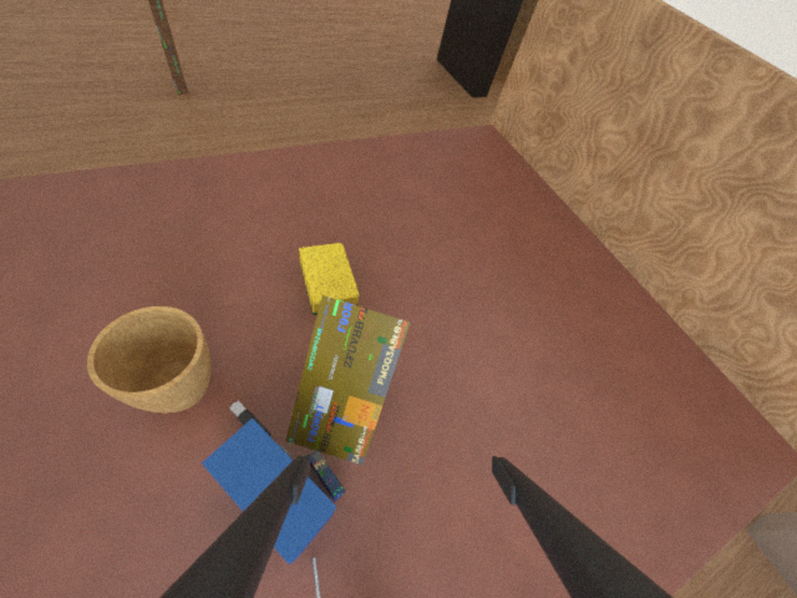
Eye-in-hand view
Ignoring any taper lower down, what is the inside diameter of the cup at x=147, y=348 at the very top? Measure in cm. 8.7 centimetres
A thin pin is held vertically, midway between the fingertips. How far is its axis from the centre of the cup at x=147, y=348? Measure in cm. 24.8 centimetres
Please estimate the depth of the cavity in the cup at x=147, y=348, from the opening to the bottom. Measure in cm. 9.5 centimetres
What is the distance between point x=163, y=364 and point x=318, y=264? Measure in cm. 22.7 centimetres
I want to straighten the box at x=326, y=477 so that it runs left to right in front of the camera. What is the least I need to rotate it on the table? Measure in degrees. 50°
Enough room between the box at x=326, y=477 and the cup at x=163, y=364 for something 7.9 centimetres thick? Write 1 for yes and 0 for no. 1
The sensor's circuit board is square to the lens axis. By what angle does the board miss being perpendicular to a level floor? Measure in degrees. 55°
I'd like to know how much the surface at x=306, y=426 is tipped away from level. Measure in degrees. 51°
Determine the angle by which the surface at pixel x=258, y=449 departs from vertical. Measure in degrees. 90°
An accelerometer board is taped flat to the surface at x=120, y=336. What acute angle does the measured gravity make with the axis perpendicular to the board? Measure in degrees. 87°
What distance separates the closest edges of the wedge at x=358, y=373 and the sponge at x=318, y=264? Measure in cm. 6.1 centimetres
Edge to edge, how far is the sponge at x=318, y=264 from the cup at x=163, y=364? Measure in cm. 13.7 centimetres
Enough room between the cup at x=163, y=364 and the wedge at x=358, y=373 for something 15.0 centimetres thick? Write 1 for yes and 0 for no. 0
